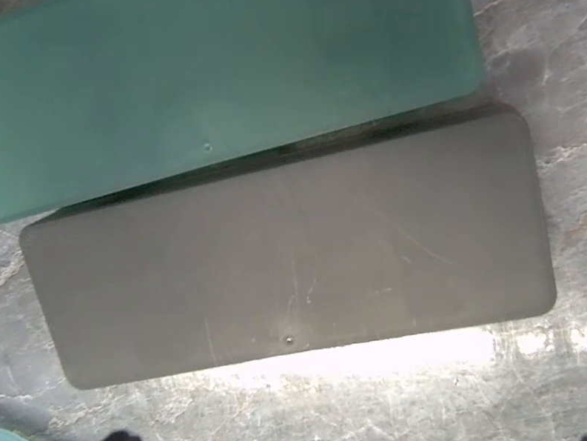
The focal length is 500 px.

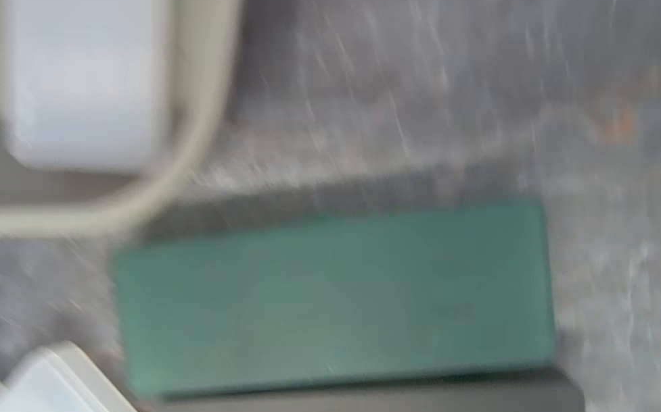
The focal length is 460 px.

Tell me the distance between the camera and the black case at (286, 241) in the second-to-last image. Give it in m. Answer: 0.177
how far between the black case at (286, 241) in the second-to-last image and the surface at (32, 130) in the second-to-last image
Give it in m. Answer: 0.099
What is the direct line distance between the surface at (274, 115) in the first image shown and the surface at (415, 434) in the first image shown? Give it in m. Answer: 0.141
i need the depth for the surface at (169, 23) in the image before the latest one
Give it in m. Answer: 0.167
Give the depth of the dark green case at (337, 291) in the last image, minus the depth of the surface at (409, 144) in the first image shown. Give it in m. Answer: 0.035
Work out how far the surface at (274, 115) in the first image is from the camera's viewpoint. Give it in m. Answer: 0.166
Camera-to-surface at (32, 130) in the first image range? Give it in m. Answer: 0.189
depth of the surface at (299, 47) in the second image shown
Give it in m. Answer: 0.226
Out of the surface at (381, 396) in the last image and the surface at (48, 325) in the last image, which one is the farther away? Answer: surface at (48, 325) in the last image
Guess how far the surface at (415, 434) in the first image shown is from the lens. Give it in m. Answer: 0.215
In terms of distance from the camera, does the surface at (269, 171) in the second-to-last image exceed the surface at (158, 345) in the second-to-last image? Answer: Nope.
